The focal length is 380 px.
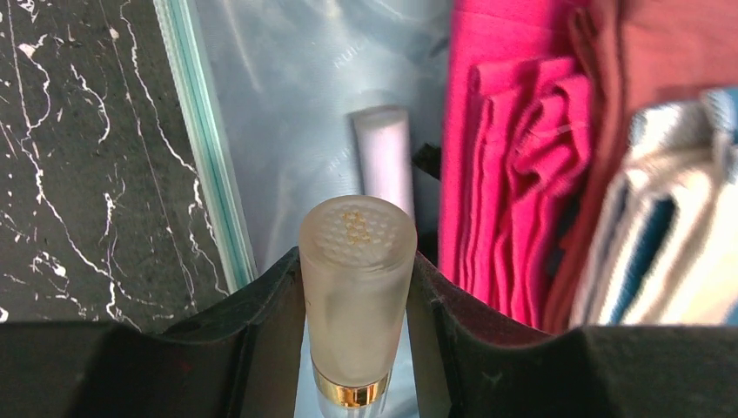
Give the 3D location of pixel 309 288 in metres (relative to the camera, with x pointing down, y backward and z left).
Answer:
(0.024, -0.121, 0.017)

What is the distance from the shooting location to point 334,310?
0.121 metres

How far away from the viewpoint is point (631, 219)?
0.146m

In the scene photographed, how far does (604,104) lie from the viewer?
155 mm

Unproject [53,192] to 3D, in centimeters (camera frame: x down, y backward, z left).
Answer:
(-1.2, -21.0, 17.4)

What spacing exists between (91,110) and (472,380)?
0.746 ft

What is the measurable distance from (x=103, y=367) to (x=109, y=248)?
234 millimetres

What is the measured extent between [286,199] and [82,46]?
0.130 meters

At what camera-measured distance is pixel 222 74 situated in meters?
0.204

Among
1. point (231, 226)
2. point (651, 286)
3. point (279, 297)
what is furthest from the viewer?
point (231, 226)

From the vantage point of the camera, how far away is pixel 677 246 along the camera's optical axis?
139 millimetres

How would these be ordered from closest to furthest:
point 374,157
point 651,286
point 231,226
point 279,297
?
point 279,297 < point 651,286 < point 374,157 < point 231,226

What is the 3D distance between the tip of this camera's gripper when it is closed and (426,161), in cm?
8.4

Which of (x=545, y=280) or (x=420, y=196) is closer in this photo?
(x=545, y=280)

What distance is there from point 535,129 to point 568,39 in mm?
47

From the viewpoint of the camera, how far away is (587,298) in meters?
0.170

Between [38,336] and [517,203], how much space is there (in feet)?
0.582

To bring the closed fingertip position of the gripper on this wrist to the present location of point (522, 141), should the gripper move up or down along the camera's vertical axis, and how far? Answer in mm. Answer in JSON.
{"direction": "up", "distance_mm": 49}

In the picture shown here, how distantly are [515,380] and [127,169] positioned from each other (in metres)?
0.232

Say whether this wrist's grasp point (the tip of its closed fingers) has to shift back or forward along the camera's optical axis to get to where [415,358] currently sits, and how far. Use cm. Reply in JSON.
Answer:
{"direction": "back", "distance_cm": 2.6}

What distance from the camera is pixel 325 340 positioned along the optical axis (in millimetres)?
133

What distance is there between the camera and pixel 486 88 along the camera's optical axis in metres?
0.164

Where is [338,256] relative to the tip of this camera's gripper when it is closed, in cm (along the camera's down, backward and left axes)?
(-0.5, 3.7, 0.5)

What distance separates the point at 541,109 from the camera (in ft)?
0.517

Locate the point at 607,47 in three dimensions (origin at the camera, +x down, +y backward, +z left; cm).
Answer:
(-6.6, -14.9, -9.8)

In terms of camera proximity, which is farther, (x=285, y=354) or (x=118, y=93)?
(x=118, y=93)
